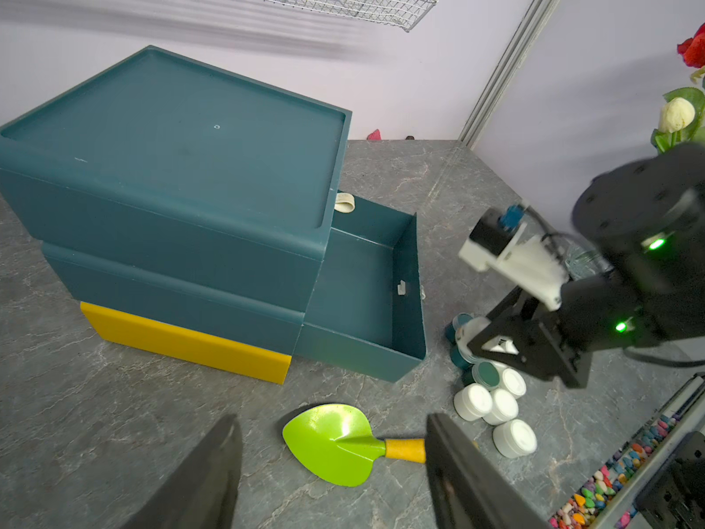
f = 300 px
Prompt: From the camera, how far is the green shovel near column 334, row 442?
Options: 318 mm | 152 mm
Response: 318 mm

Prompt: What's the 3D distance the green shovel near column 334, row 442 to the surface at column 209, row 401?
Options: 140 mm | 289 mm | 597 mm
Response: 140 mm

Prompt: Could you estimate how far the surface at column 10, row 324 is from the camera?
Options: 183 mm | 446 mm | 286 mm
Response: 286 mm

Prompt: Distance of the surface at column 138, row 379 relative to the surface at column 93, row 166?
Options: 225 mm | 124 mm
Response: 225 mm

Prompt: what depth is the surface at column 138, row 379 at
Options: 295 mm | 118 mm | 187 mm | 75 mm
Response: 295 mm

